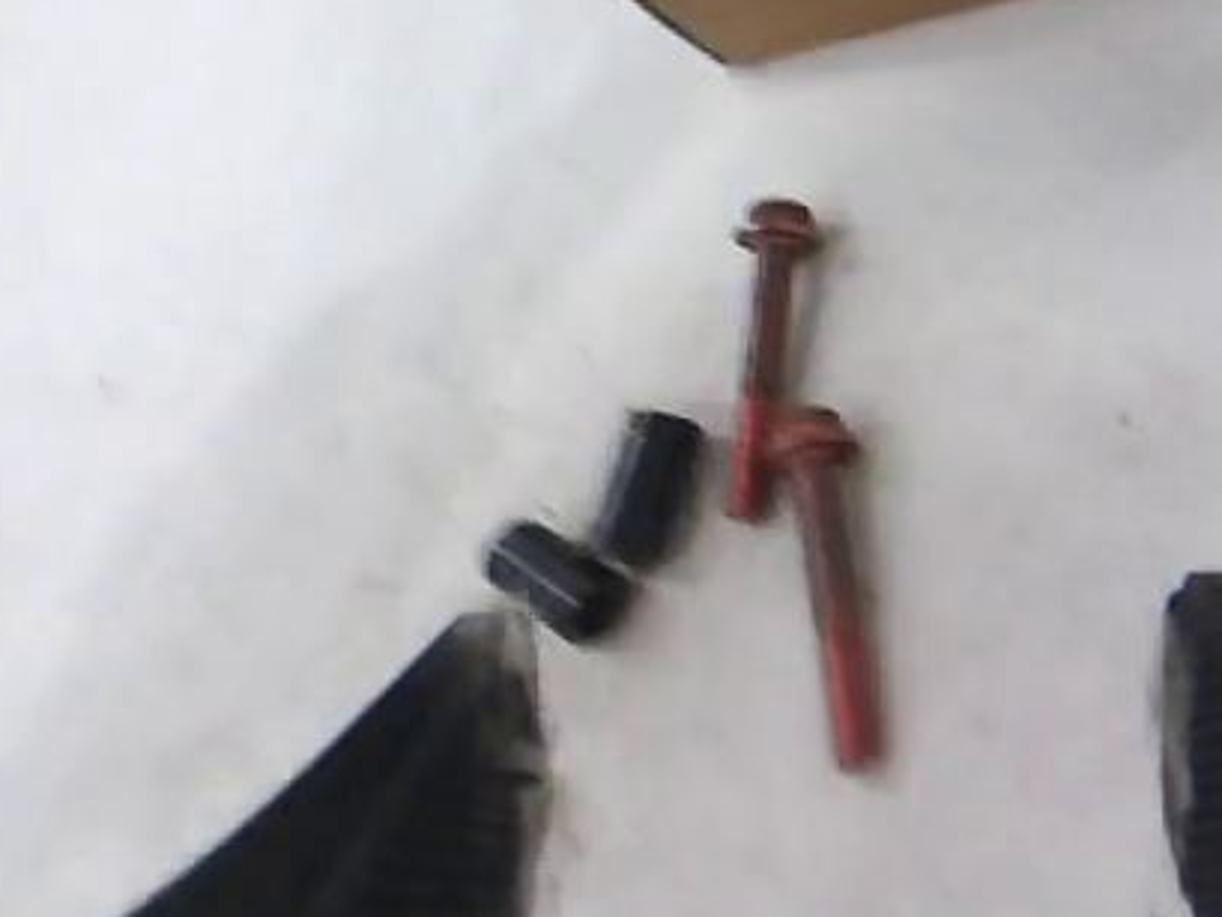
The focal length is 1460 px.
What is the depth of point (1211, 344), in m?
0.283
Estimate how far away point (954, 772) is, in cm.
28.1
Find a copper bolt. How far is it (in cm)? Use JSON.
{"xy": [811, 446], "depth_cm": 32.8}
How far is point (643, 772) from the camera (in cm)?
32.6
